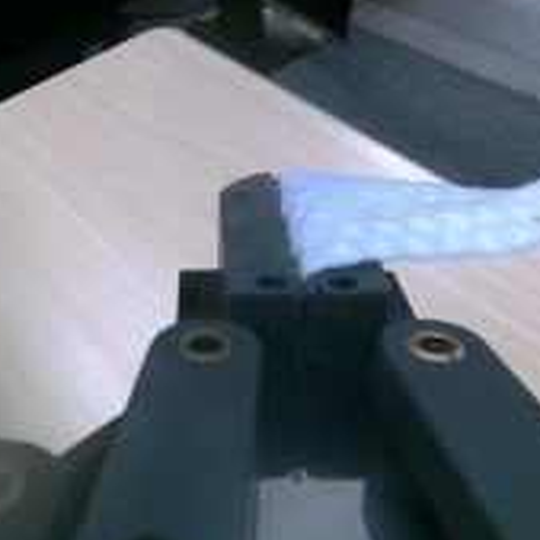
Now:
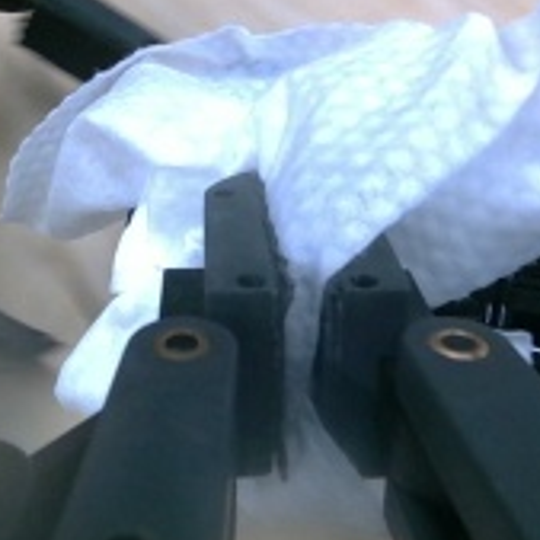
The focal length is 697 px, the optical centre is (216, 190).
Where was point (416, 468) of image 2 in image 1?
on the gripper
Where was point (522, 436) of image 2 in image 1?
on the gripper
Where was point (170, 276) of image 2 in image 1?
on the gripper
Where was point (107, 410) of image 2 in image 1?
on the gripper
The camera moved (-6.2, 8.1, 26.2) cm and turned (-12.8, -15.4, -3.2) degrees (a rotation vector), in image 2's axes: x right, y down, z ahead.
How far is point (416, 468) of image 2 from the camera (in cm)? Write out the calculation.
Same point in image 1: it moves with the camera, so can't triangulate
Estimated depth ~ 6.6 cm
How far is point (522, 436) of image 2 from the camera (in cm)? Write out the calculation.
Same point in image 1: it moves with the camera, so can't triangulate
Estimated depth ~ 5.4 cm
